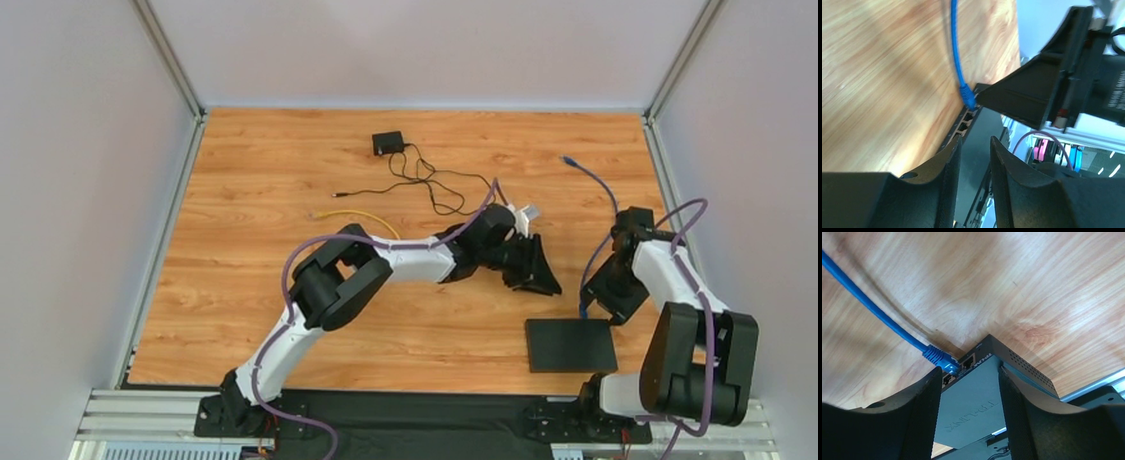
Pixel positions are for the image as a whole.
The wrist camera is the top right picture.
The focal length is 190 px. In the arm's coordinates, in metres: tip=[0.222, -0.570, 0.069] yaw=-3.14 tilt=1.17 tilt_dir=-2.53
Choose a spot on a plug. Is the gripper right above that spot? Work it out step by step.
Plug: at (969, 101)
Going straight down, the gripper lands at: (923, 128)
Error right in the image ~ 0.060 m
Error up in the image ~ 0.015 m
Image right, in the arm's axes = (cos(yaw), sin(yaw)) = (cos(-3.14), sin(-3.14)) = (-1.000, -0.002)
Image up, in the arm's axes = (-sin(yaw), cos(yaw)) = (0.002, -1.000)
Move = error right * image right + error up * image up = 0.060 * (-1.000, -0.002) + 0.015 * (0.002, -1.000) = (-0.060, -0.015) m
Target = tip + move = (0.222, -0.570) + (-0.060, -0.015) = (0.162, -0.585) m
Distance to move = sqrt((-0.060)**2 + (-0.015)**2) = 0.062 m
Lined up (within 0.02 m)? 0.062 >= 0.02, so no
